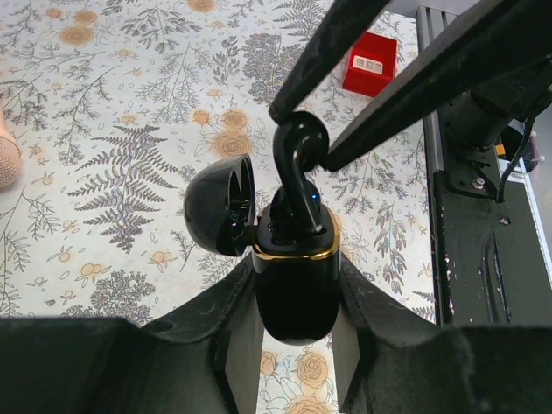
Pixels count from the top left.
farther from camera (pixel x=299, y=122 vs pixel x=217, y=397)	pixel x=299, y=122
farther from camera (pixel x=134, y=260 vs pixel x=294, y=73)	pixel x=134, y=260
farther from camera (pixel x=217, y=230 vs pixel x=3, y=135)	pixel x=3, y=135
lens-to-pixel x=319, y=51 distance	0.083m
pixel x=294, y=73 distance from pixel x=319, y=51	0.009m
Distance (pixel x=217, y=397, pixel x=3, y=135)	0.390m
point-to-point distance pixel x=134, y=260–pixel x=299, y=122	0.297m
